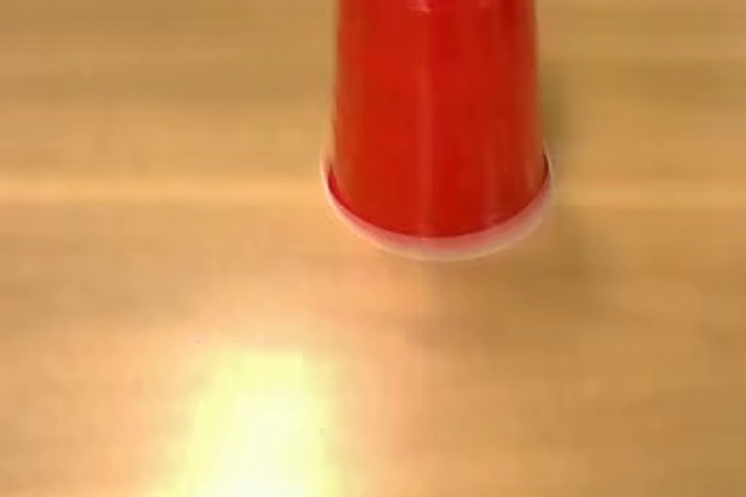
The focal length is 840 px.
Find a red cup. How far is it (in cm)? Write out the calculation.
Position in the image: (438, 168)
Endpoints: (337, 59), (534, 59)
Span in pixels = 534 - 337 = 197 px
Real span ≈ 7.0 cm
Depth = focal length * real span / span in pixels = 840 * 7.0 / 197 = 29.8 cm
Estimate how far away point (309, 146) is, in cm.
36.8
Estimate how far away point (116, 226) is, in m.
0.333
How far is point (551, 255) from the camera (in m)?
0.333
